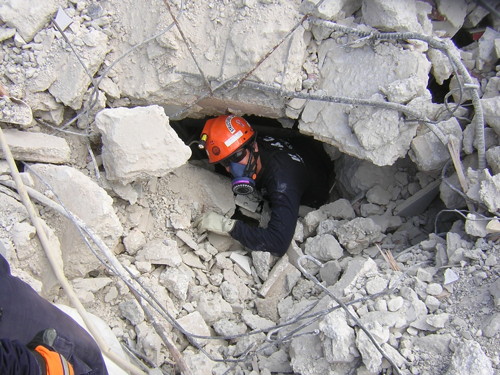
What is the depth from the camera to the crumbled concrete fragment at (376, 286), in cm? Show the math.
Edge pixels: (365, 284), (388, 284)
Real span parallel to the image plane: about 15.6 cm
Apparent span = 388 - 365 = 23 px
Focal length: about 370 px
Distance from the camera = focal length * real span / apparent span = 370 * 15.6 / 23 = 251.0 cm
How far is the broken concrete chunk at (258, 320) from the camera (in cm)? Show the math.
Edge pixels: (242, 310), (275, 326)
Real span parallel to the image plane: about 29.0 cm
Apparent span = sqrt((275 - 242)^2 + (326 - 310)^2) = 37 px
Distance from the camera = focal length * real span / apparent span = 370 * 29.0 / 37 = 290.0 cm
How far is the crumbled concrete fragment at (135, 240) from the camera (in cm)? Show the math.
Edge pixels: (125, 250), (143, 233)
Real span parallel to the image plane: about 20.2 cm
Apparent span = sqrt((143 - 125)^2 + (250 - 233)^2) = 25 px
Distance from the camera = focal length * real span / apparent span = 370 * 20.2 / 25 = 299.0 cm
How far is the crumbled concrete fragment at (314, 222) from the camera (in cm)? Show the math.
Edge pixels: (325, 213), (305, 236)
Real span parallel to the image plane: about 28.8 cm
Apparent span = sqrt((325 - 305)^2 + (236 - 213)^2) = 30 px
Distance from the camera = focal length * real span / apparent span = 370 * 28.8 / 30 = 355.2 cm
